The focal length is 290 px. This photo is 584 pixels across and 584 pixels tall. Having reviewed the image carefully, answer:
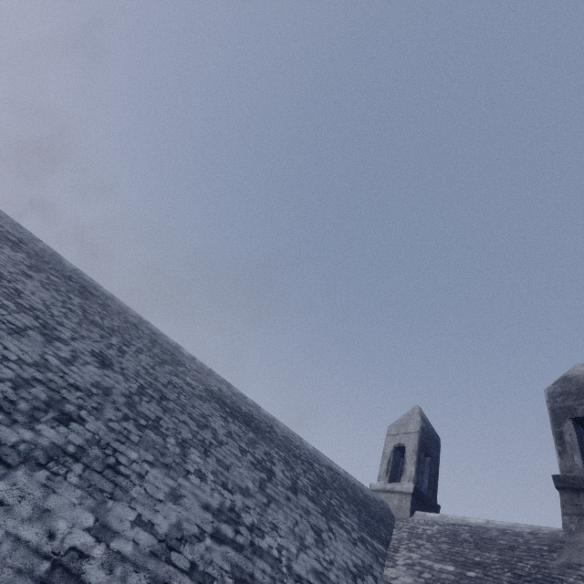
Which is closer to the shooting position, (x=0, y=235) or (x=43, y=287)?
(x=43, y=287)

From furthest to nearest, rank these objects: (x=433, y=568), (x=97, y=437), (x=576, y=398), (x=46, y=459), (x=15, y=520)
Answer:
1. (x=576, y=398)
2. (x=433, y=568)
3. (x=97, y=437)
4. (x=46, y=459)
5. (x=15, y=520)

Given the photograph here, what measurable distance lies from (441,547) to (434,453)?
175 inches

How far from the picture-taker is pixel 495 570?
5523 mm

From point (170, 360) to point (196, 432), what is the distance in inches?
95.9

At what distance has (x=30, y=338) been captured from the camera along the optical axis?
4.88 meters

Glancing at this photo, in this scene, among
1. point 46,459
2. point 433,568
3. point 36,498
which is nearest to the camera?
point 36,498

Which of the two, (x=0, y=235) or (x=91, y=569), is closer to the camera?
(x=91, y=569)

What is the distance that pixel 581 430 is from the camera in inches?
272

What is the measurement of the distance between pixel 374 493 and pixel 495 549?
13.2ft

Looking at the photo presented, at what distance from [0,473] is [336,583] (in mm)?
5377

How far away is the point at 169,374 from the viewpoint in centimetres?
705

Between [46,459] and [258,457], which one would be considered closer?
[46,459]

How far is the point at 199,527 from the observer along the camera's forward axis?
412 cm

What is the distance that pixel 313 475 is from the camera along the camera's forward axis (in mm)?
7781

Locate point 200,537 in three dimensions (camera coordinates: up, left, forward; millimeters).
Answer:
(-3373, 1262, 4020)

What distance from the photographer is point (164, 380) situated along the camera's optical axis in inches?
262

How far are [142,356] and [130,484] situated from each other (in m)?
3.45

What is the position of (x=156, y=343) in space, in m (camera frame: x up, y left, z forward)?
(-1.40, 3.69, 7.95)

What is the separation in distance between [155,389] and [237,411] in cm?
255

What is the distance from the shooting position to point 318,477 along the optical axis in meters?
7.88

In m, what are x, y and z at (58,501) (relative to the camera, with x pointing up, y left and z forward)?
(-2.29, 2.55, 3.20)

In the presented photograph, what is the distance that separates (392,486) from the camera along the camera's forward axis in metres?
10.1
